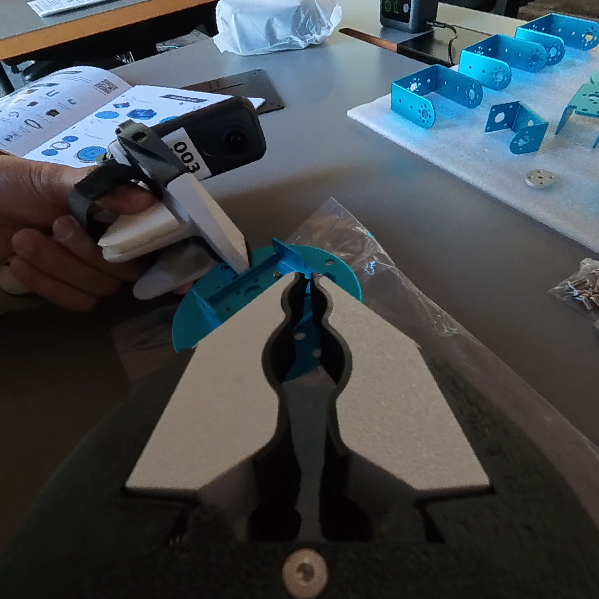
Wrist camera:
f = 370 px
### What distance separates point [30, 465] from the camera? Roughly is fine. Tell me briefly.
Roughly 0.19m from the viewpoint.

### Check which of point [337, 428] and point [245, 329] is farther from the camera. Answer in a sentence.
The farther one is point [245, 329].

### How far does the camera sit from point [466, 483]? Roughly is fine. Answer in a sentence.
The camera is 0.06m from point [466, 483].

### For point [219, 303] and point [342, 416], which is farther from the camera? Tell me briefly.
Probably point [219, 303].

### How far does the camera sit from point [204, 238]? Roughly is fine. Answer in a sentence.
It's about 0.19m away.

